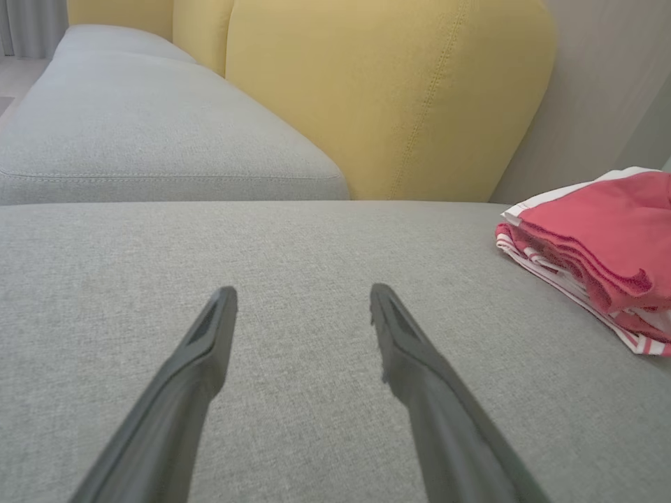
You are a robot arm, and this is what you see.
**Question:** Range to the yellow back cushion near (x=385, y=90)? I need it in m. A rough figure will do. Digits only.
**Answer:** 0.61

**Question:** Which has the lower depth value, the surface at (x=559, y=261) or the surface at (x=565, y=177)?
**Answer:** surface at (x=559, y=261)

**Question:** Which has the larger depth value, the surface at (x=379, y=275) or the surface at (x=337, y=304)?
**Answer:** surface at (x=379, y=275)

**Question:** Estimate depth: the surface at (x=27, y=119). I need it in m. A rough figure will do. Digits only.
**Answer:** 0.47

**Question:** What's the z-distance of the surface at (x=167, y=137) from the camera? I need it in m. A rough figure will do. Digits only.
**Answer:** 0.50

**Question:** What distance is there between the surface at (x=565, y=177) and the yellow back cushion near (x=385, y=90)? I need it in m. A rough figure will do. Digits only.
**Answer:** 0.39

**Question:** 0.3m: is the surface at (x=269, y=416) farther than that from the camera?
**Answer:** nope

